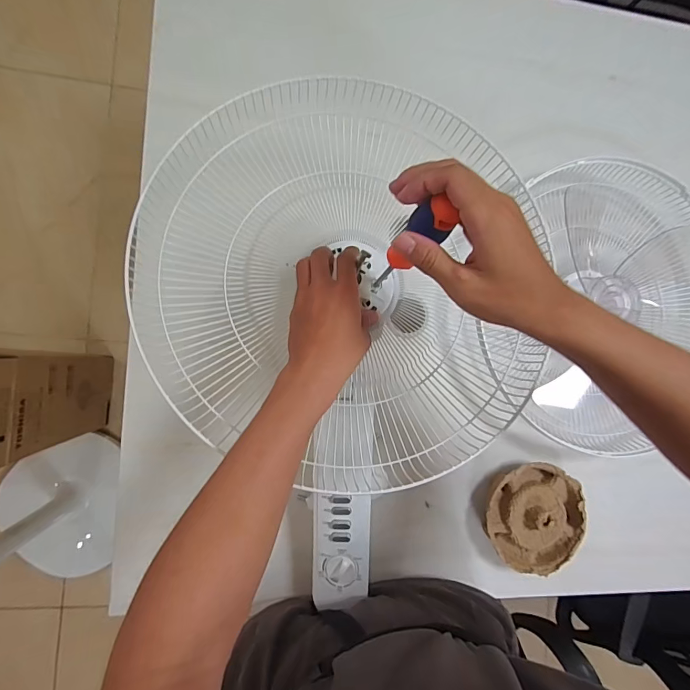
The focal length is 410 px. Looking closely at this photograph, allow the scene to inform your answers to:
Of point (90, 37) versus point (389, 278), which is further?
point (90, 37)

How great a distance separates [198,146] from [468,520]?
0.63 m

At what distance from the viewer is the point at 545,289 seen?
0.934ft

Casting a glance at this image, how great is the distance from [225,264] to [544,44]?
763 millimetres

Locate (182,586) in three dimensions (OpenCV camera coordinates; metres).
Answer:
(-0.110, 0.163, 0.278)

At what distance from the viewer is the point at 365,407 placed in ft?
1.66

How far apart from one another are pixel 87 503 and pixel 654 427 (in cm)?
135.5

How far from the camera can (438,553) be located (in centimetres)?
63.6

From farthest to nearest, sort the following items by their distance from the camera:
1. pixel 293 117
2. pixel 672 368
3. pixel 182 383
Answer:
pixel 293 117 → pixel 182 383 → pixel 672 368

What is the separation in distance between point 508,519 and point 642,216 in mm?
549

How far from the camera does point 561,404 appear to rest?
620mm

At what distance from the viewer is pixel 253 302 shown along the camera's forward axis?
1.470ft

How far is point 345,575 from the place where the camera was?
1.747ft

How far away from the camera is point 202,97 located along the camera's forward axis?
653 millimetres

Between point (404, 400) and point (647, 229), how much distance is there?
55.4 centimetres

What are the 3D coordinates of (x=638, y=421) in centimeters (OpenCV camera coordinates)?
(22.8, 5.9, 31.9)

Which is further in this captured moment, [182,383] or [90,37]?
[90,37]

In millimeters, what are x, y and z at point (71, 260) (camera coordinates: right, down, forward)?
(-836, -259, 1255)

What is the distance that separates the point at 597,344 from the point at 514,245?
0.10m

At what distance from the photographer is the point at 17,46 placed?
1156mm

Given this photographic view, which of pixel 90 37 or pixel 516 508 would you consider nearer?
pixel 516 508

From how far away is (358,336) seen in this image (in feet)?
1.29

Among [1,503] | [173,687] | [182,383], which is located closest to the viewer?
[173,687]
